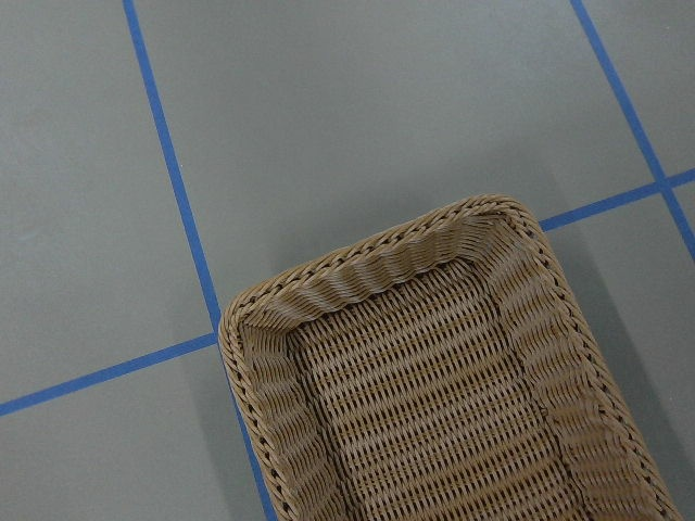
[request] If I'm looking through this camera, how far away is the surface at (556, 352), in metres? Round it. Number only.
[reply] 0.37
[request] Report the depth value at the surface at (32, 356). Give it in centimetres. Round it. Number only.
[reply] 44
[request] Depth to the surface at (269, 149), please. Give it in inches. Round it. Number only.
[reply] 18
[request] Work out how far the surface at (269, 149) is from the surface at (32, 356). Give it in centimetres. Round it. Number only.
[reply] 28
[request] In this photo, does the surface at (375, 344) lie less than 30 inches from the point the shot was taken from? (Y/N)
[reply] Y
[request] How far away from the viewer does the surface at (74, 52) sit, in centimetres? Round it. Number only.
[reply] 49
